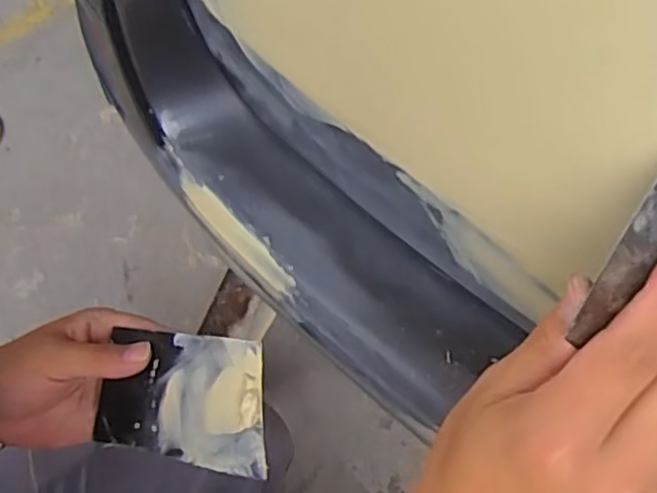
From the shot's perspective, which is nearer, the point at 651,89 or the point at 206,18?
the point at 651,89

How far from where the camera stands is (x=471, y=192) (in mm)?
321

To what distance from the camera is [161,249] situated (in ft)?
3.461

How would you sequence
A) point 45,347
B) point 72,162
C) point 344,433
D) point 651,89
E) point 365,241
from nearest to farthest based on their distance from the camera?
point 651,89 < point 45,347 < point 365,241 < point 344,433 < point 72,162

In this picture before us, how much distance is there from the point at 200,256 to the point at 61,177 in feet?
0.946

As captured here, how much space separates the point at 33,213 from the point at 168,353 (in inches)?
31.65

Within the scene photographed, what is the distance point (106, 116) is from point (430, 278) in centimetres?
91.7

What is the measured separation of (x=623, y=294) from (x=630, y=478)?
2.43 inches

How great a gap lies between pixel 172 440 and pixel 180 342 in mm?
58

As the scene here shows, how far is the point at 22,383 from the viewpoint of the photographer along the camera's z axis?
37.3 centimetres

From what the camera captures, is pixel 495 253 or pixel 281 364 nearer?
pixel 495 253

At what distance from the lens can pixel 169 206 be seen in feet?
3.541

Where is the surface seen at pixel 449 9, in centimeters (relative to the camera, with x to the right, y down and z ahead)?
(5.2, -10.3, 29.7)

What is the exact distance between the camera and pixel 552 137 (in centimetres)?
27.9

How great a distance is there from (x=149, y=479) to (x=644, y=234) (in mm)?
515

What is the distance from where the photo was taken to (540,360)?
260 mm

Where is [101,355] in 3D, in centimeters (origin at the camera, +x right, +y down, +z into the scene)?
(-13.2, 6.3, 37.8)

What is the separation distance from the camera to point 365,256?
1.401 feet

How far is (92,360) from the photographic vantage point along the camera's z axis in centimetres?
37.7

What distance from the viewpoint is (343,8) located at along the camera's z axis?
1.102 ft

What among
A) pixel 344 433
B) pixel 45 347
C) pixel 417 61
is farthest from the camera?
pixel 344 433

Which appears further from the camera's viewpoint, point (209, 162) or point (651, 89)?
point (209, 162)

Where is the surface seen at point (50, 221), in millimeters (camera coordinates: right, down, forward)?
(-459, -41, 1065)
